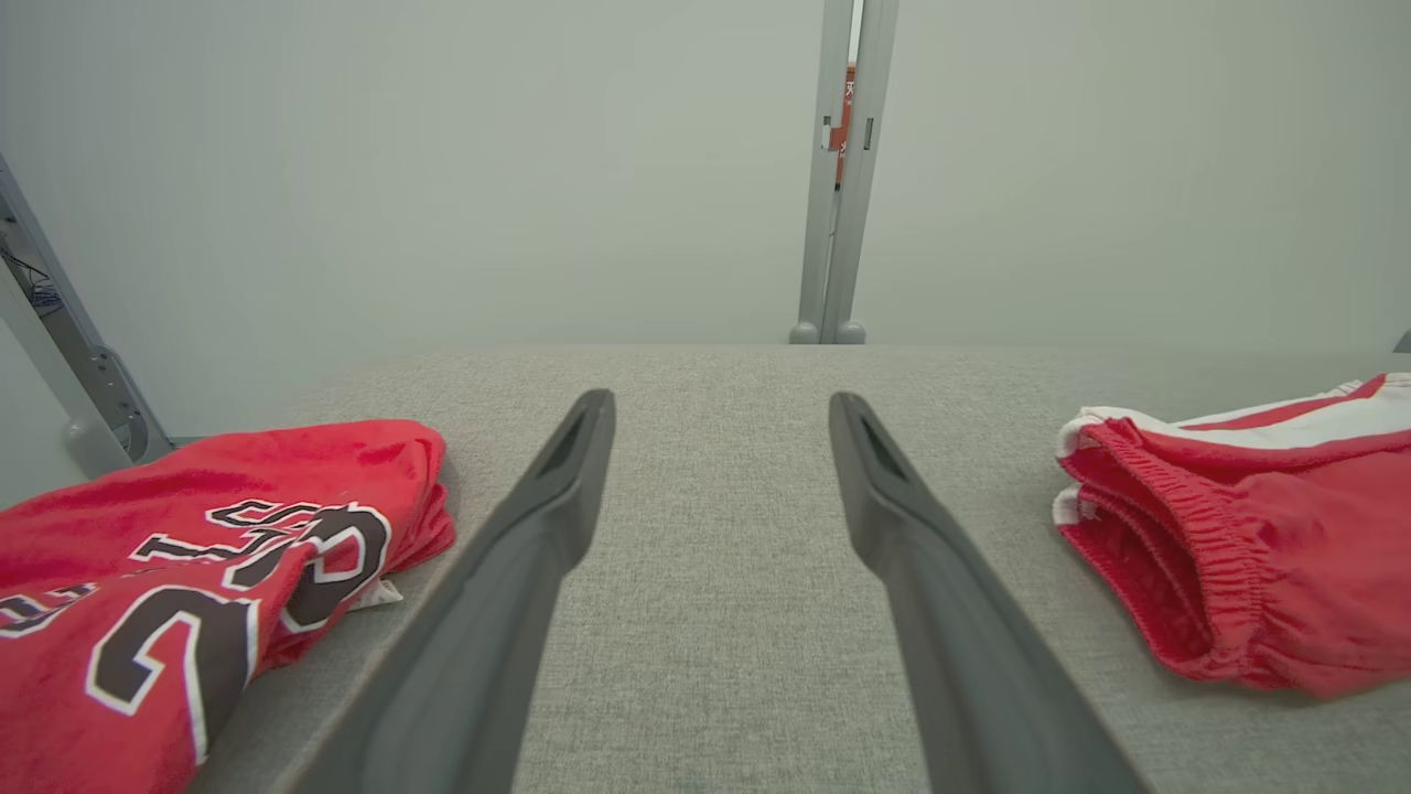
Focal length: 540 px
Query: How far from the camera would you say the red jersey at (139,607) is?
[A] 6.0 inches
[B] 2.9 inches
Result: [A] 6.0 inches
